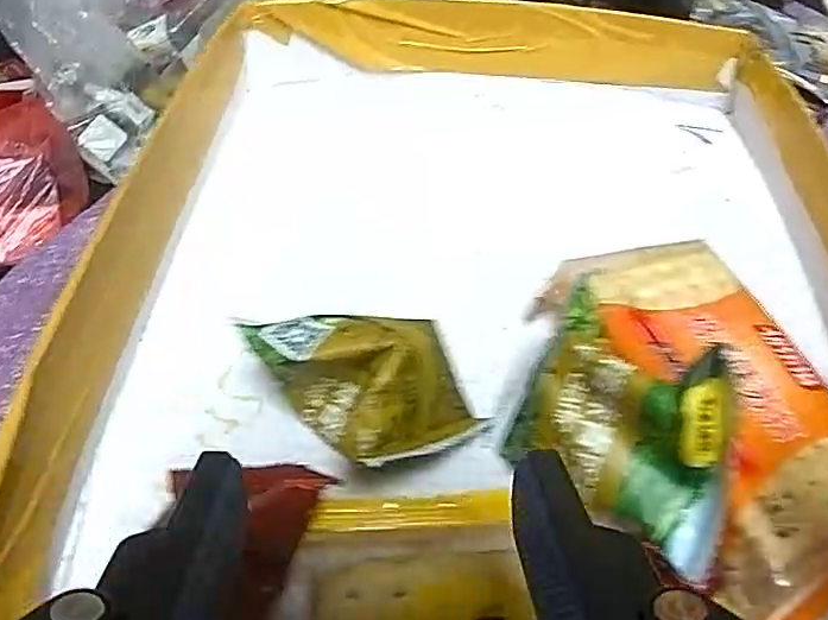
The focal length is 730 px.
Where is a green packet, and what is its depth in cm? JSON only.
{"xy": [373, 387], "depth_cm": 16.6}
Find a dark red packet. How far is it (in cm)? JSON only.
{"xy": [278, 524], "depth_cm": 15.1}
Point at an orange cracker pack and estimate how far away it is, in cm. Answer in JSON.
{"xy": [783, 453], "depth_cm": 15.7}
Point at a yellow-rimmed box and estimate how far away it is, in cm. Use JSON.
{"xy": [486, 25], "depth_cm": 30.0}
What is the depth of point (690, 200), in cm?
26.3
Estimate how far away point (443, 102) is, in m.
0.31
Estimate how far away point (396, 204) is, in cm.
26.3
